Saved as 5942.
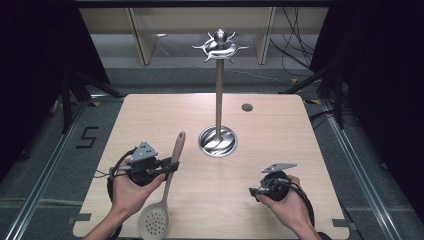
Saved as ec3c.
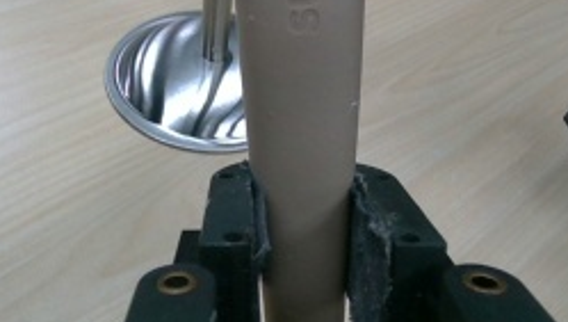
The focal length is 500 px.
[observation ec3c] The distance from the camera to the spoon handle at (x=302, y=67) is 8.0cm.
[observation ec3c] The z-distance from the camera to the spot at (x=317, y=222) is 9.3cm.
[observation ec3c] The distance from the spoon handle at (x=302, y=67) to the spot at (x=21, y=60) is 32.6cm.
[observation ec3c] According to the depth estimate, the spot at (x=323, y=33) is 7.8cm from the camera.
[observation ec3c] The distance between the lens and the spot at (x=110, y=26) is 38.1cm.
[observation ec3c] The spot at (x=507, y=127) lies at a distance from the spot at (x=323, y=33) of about 34.9cm.
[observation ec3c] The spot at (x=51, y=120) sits 31.3cm from the camera.
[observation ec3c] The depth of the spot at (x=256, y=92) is 8.4cm.
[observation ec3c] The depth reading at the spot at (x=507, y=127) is 38.6cm.
